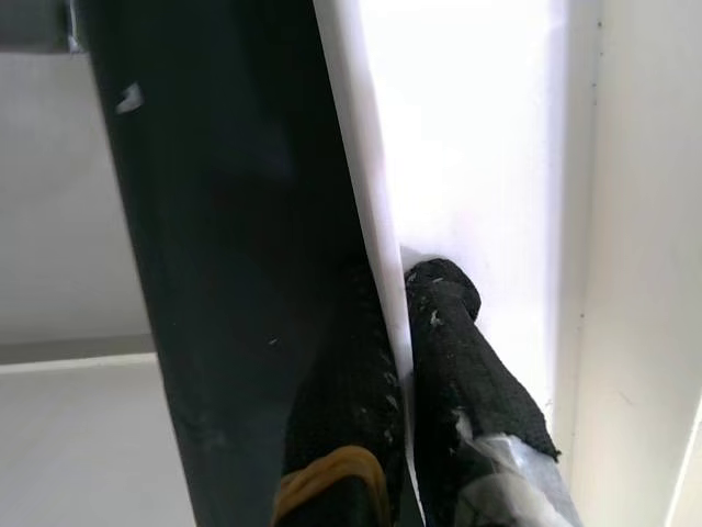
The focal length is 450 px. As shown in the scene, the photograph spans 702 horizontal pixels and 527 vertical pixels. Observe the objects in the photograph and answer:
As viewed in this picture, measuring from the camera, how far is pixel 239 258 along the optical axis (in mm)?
107

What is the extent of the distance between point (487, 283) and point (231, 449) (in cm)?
8.5

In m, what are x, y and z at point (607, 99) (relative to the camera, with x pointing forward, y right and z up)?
(0.126, 0.073, 0.046)

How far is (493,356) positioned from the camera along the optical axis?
65 millimetres

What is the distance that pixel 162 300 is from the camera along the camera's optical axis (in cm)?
11.0

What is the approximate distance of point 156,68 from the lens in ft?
0.321

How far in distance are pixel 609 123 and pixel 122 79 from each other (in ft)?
0.423

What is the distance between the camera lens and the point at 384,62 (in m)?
0.102

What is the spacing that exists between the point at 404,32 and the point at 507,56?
3.0 cm

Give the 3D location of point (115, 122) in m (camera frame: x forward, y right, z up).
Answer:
(0.101, -0.054, 0.032)

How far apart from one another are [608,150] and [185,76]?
0.117 m

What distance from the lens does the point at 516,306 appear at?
0.138 meters

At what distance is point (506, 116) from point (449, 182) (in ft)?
0.079

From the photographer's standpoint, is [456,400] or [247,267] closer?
[456,400]

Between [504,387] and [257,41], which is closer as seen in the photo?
[504,387]

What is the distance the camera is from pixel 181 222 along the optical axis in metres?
0.106

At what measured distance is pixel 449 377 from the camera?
0.062m

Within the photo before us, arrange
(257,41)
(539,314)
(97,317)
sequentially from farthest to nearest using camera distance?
(97,317)
(539,314)
(257,41)

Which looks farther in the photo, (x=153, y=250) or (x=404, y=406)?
(x=153, y=250)

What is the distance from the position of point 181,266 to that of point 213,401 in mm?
37

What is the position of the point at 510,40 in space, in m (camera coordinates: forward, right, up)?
(0.113, 0.041, 0.057)

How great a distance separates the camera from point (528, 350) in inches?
5.79

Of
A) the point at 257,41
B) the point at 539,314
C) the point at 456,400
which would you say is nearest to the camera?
the point at 456,400
